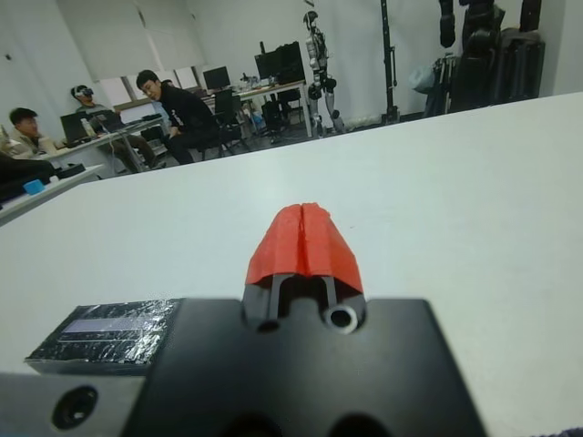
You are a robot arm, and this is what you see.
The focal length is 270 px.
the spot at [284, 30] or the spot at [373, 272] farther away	the spot at [284, 30]
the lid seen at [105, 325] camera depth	20.3 centimeters
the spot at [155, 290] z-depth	26.9 centimeters
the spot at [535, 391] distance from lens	12.5 centimeters
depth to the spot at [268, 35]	305.7 centimeters
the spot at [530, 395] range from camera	12.5 centimeters
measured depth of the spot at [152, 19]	329.5 centimeters
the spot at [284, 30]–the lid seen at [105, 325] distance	360.4 centimeters
